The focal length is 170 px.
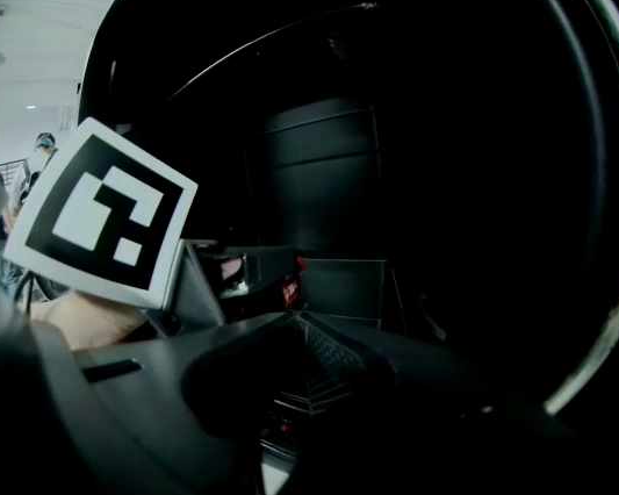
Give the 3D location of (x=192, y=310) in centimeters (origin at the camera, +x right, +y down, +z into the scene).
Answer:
(-5.4, 3.0, 7.0)

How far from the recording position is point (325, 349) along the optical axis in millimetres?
85

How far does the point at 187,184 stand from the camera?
72 mm

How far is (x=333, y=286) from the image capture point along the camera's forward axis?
1.238 feet

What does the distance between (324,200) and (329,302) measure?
8.91 inches

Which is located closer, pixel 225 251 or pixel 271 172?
pixel 225 251

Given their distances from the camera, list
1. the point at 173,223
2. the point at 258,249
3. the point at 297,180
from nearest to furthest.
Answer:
the point at 173,223 → the point at 258,249 → the point at 297,180

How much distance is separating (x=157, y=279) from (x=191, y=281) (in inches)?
0.64

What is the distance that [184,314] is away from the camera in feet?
0.219

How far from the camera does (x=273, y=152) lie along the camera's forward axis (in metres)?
0.325

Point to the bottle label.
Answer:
[293, 281]

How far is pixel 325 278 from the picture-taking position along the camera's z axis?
1.242 ft

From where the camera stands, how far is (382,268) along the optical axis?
329 millimetres

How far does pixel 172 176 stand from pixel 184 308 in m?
0.062

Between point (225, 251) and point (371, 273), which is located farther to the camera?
point (371, 273)

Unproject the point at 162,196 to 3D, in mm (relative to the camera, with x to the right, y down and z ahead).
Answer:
(-65, -21, 61)

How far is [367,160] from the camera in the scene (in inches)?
10.83

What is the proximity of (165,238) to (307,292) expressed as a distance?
36.4 centimetres
